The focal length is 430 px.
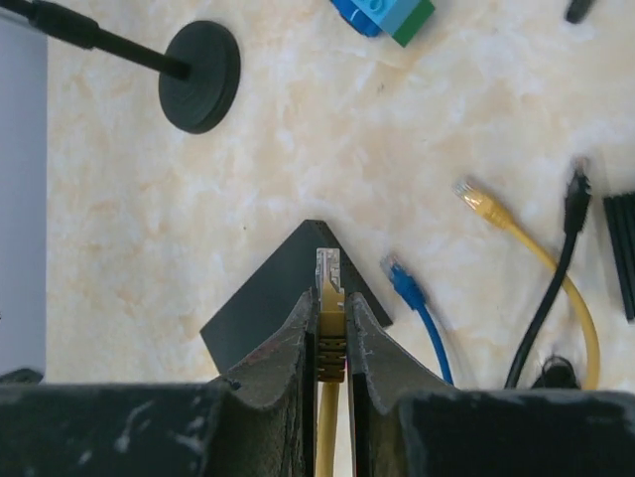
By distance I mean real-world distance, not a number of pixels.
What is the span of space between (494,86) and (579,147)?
6.7 centimetres

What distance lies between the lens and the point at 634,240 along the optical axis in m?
0.20

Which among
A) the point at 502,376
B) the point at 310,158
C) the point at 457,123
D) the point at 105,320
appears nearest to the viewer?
the point at 502,376

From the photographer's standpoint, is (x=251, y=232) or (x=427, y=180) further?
(x=251, y=232)

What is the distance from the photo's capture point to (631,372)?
0.22 metres

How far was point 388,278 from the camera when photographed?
0.31m

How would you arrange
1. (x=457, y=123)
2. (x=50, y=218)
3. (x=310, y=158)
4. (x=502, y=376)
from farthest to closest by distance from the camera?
(x=50, y=218) > (x=310, y=158) > (x=457, y=123) > (x=502, y=376)

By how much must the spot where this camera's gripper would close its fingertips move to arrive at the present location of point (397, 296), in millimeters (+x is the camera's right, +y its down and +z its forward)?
(52, 21, 160)

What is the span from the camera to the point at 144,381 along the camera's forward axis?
0.49 meters

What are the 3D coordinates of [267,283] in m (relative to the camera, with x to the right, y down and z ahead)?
(-0.040, 0.037, 0.351)

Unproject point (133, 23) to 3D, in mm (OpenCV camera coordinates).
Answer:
(-217, -255, 521)

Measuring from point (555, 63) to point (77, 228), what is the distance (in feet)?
1.90

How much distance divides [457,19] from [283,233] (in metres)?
0.21

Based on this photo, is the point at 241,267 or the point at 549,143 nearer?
the point at 549,143

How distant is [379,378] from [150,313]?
458 mm

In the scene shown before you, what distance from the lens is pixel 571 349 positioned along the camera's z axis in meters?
0.24

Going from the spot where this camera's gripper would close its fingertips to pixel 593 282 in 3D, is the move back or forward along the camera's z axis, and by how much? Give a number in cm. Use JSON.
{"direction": "forward", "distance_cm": 8.6}

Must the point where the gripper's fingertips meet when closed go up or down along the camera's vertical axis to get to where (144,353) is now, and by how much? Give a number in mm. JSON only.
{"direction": "down", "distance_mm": 107}

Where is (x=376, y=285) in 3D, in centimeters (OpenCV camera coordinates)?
(4.5, 3.5, 31.9)

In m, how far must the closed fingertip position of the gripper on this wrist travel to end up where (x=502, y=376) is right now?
0.17

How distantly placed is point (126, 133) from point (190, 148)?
0.12 m

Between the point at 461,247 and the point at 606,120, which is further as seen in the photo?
the point at 461,247

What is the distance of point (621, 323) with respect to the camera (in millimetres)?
226

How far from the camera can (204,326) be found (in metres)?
0.40

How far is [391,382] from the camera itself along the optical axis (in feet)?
0.24

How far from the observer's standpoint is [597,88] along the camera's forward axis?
0.23m

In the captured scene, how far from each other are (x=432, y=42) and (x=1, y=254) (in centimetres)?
67.7
